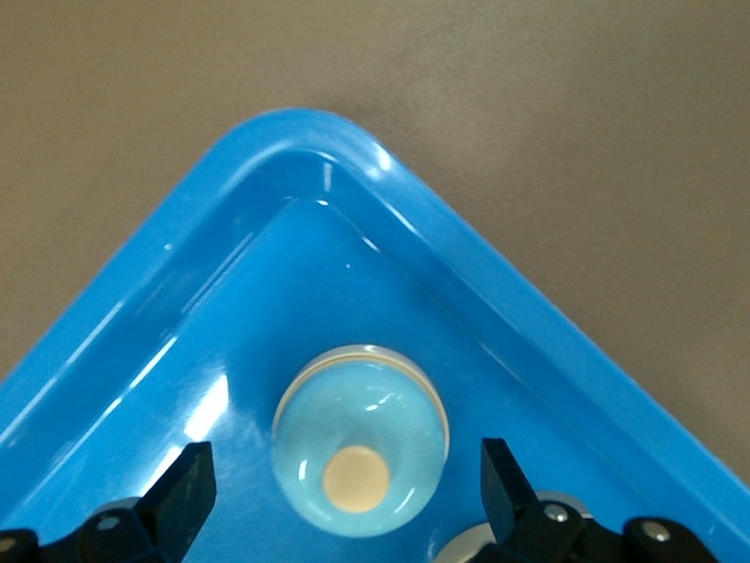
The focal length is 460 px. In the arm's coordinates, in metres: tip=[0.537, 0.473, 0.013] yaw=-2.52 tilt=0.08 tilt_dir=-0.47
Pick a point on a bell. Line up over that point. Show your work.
Bell: at (360, 450)
Going straight down, the gripper lands at: (347, 448)
Offset right in the image ≈ 0.006 m
Offset up in the image ≈ 0.008 m
Image right, in the arm's axes = (cos(yaw), sin(yaw)) = (cos(-2.52), sin(-2.52)) = (-0.813, -0.582)
Image up, in the arm's axes = (-sin(yaw), cos(yaw)) = (0.582, -0.813)
Move = offset right * image right + offset up * image up = 0.006 * (-0.813, -0.582) + 0.008 * (0.582, -0.813) = (0.000, -0.010) m
Goal = tip + move = (0.537, 0.473) + (0.000, -0.010) = (0.537, 0.463) m
Distance to move = sqrt(0.000^2 + (-0.010)^2) = 0.010 m
Lined up already (within 0.02 m)? 0.010 < 0.02, so yes
